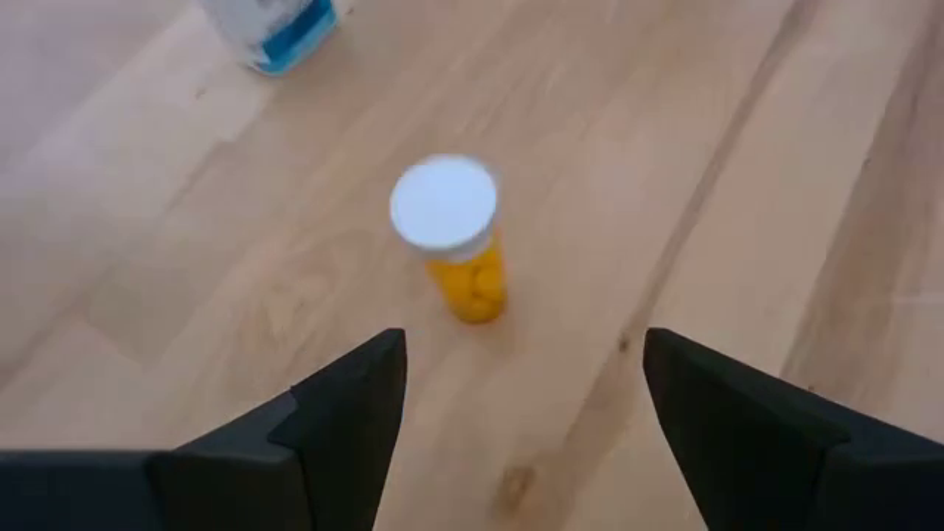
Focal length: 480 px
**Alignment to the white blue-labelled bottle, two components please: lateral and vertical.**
left: 10.0 centimetres, up: 8.4 centimetres

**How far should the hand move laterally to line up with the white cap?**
left: 1.8 centimetres

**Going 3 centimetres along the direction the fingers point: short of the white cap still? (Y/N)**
N

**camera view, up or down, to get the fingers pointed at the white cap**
up

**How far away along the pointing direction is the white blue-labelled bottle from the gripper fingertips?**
13.7 centimetres

